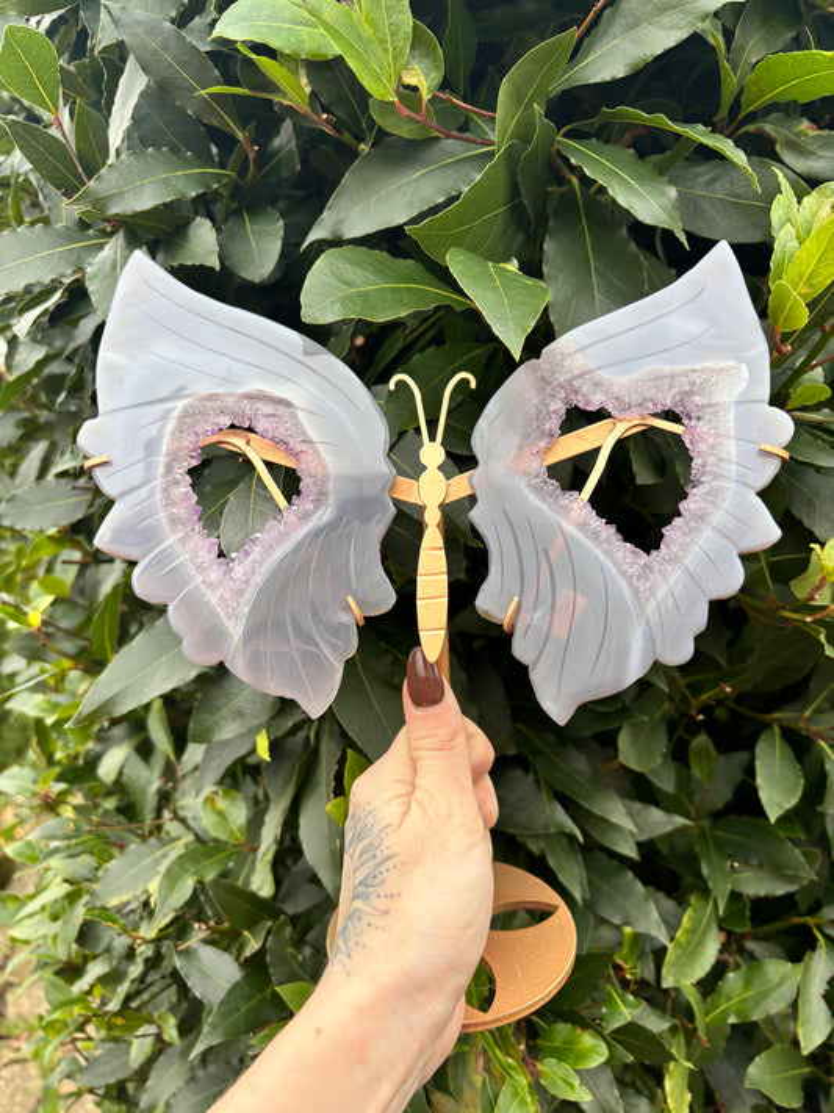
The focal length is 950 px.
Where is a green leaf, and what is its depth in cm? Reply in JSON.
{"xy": [398, 185], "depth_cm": 48.5}
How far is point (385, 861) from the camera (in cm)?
45.8
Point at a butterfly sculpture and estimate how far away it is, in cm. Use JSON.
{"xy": [354, 482], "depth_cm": 45.2}
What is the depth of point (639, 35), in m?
0.467
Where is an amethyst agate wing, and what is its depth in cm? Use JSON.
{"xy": [575, 545], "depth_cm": 45.5}
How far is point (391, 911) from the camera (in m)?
0.447
